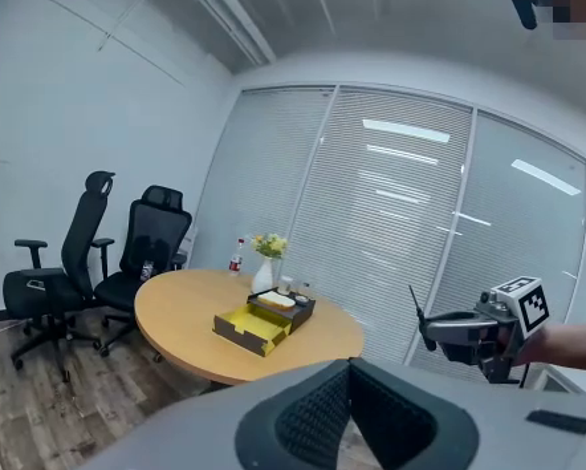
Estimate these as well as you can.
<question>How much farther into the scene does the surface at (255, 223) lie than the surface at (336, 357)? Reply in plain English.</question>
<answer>Estimated 1.13 metres.</answer>
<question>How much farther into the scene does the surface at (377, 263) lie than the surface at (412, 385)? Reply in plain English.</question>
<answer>Estimated 1.16 metres.</answer>
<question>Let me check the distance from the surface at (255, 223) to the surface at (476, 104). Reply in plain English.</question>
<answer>Close to 1.99 metres.</answer>
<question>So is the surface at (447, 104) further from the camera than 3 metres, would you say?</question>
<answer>no</answer>
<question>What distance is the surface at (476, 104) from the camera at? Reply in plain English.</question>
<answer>The camera is 0.95 metres from the surface at (476, 104).</answer>
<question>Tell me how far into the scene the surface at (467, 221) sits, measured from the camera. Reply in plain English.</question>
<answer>The depth is 0.96 metres.</answer>
